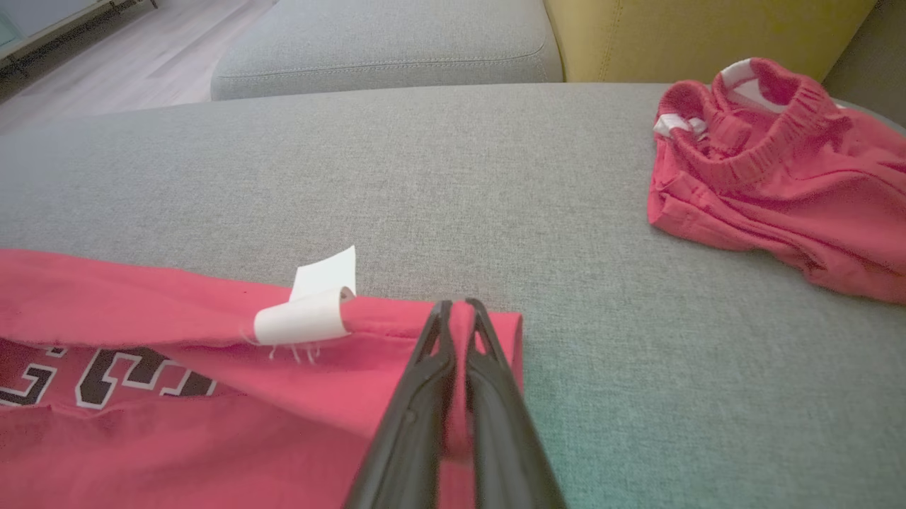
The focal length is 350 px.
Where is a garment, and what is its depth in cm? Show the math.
Location: (778, 179)
Edges: (766, 249), (822, 89)
Size in pixels = √((822 - 766)² + (249 - 89)²) = 170 px
Physical size ≈ 8.7 cm
Depth = focal length × physical size / size in pixels = 350 × 8.7 / 170 = 17.9 cm
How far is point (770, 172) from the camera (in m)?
0.17
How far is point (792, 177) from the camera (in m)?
0.17
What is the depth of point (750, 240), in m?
0.18
